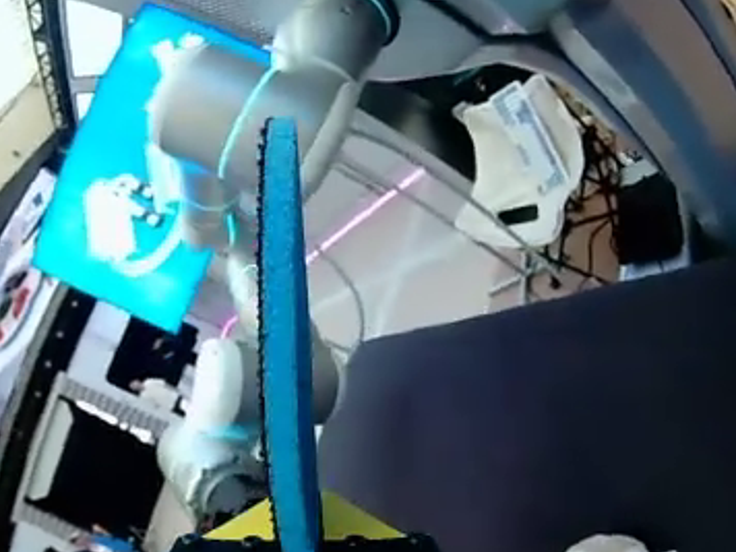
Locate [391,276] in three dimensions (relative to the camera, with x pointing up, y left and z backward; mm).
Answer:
(1, -172, -3163)

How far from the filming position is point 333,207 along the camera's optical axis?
4451mm

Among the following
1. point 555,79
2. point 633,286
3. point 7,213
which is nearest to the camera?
point 633,286

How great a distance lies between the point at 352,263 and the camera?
13.462 ft

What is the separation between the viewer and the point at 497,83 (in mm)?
1811

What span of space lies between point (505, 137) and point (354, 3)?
116.2 centimetres

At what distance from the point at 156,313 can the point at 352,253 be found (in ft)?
9.437

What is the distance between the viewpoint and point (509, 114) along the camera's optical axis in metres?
1.410

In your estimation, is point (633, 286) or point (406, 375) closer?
point (633, 286)

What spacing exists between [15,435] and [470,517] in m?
7.392

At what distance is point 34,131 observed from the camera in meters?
4.644

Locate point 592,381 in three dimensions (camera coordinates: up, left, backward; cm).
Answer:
(-11.7, -27.3, -46.7)

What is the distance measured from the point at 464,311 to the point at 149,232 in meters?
1.496

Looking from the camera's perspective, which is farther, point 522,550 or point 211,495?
point 522,550

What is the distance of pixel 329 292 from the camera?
167.95 inches

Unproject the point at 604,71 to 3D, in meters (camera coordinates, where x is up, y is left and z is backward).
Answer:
(0.308, -0.357, -0.529)

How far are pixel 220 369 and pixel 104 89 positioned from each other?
1.284 metres

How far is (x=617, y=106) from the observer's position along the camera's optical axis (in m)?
0.620

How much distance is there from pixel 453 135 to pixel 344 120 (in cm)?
174.6

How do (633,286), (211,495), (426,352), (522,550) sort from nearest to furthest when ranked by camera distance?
1. (211,495)
2. (522,550)
3. (633,286)
4. (426,352)

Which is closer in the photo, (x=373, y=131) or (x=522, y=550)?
(x=522, y=550)

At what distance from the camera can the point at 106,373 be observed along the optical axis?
19.213ft

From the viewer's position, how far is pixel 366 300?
334.7cm
